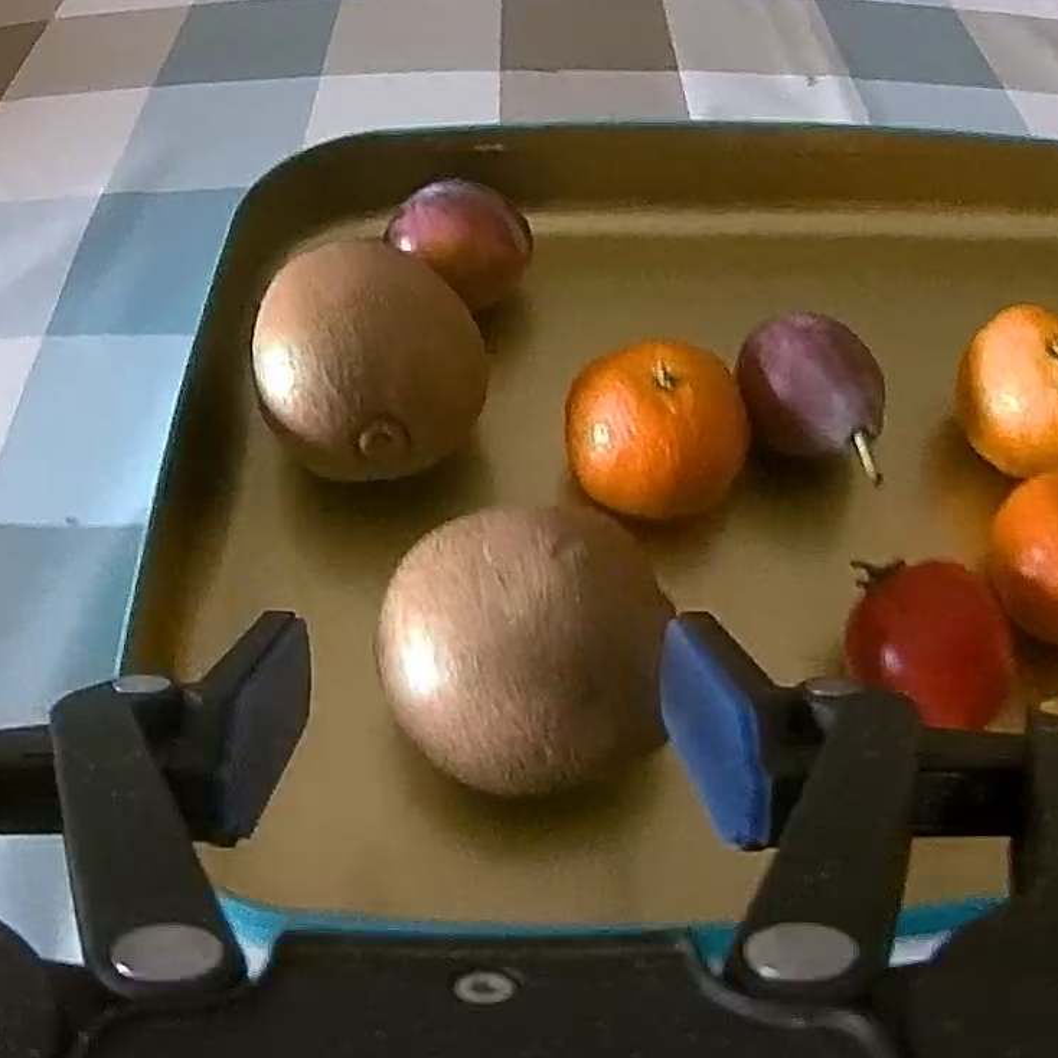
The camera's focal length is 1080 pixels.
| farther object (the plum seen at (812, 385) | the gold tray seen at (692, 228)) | the gold tray |
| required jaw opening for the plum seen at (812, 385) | 0.04 metres |
